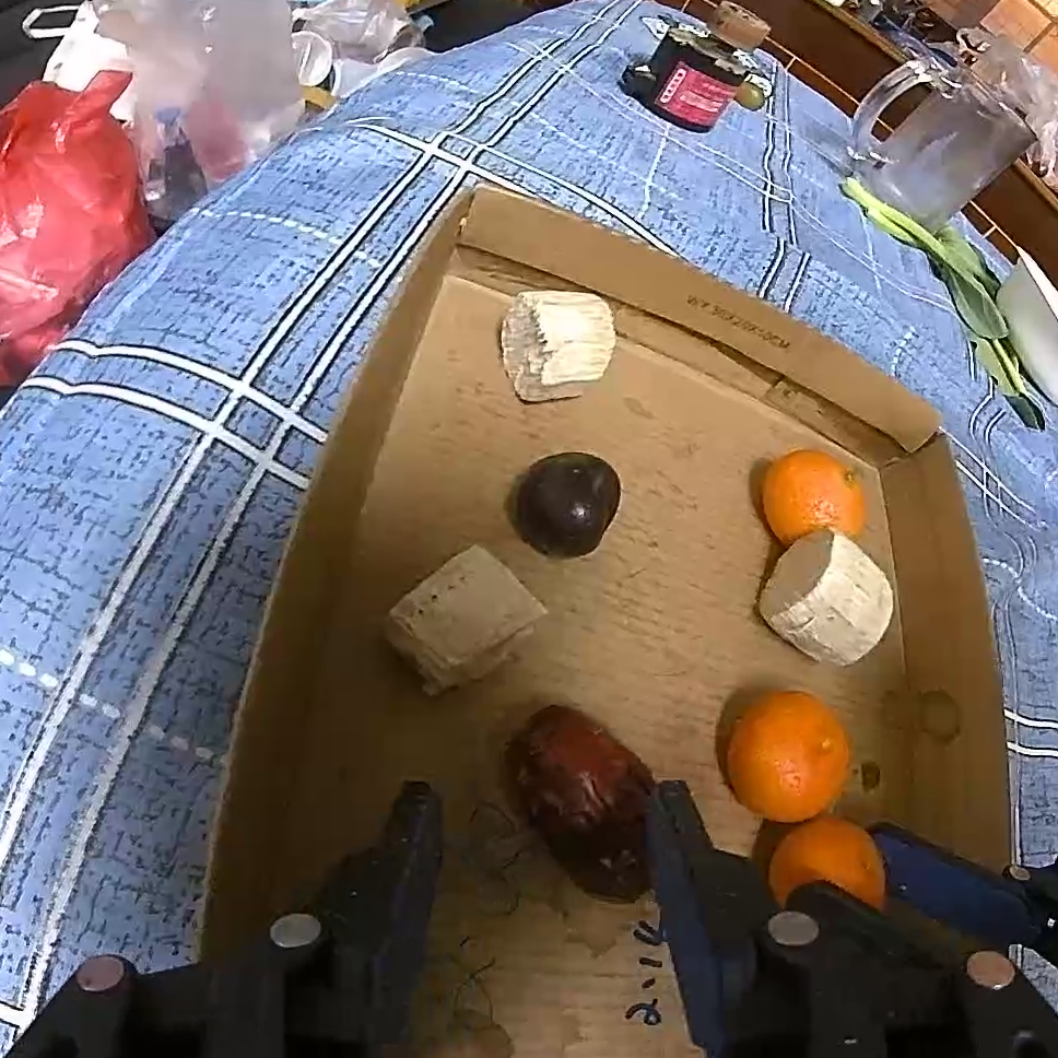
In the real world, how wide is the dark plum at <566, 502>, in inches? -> 1.0 inches.
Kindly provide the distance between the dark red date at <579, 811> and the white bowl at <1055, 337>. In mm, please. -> 485 millimeters.
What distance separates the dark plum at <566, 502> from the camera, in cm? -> 15.8 centimeters.
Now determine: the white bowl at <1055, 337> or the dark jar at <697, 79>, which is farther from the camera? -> The white bowl.
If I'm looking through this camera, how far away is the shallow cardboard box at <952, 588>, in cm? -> 21.3 centimeters.
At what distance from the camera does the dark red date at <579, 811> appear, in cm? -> 13.2 centimeters.
